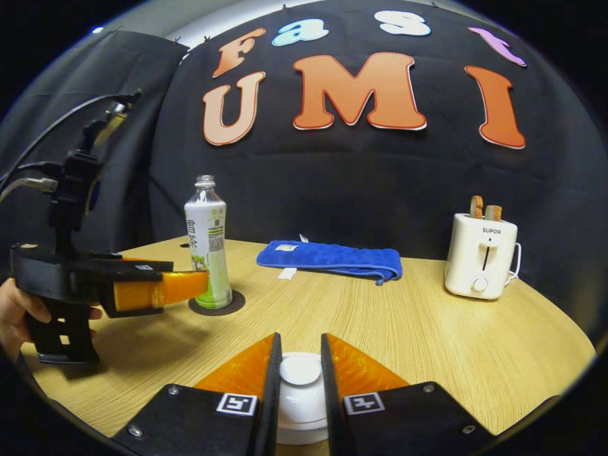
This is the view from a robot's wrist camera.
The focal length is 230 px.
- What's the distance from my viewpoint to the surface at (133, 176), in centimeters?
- 71.9 centimeters
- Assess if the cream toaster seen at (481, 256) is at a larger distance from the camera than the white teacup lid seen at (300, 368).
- yes
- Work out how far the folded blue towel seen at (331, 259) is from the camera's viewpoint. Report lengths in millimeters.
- 474 millimeters
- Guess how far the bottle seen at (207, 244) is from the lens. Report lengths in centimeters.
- 27.6 centimeters
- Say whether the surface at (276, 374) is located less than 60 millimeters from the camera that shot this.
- no
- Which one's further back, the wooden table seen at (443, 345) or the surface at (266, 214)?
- the surface at (266, 214)
